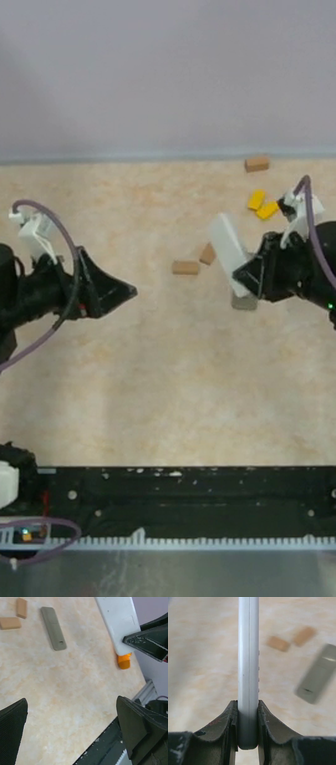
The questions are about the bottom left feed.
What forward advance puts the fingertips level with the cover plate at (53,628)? It's 0.315 m.
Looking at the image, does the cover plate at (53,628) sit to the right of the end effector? nope
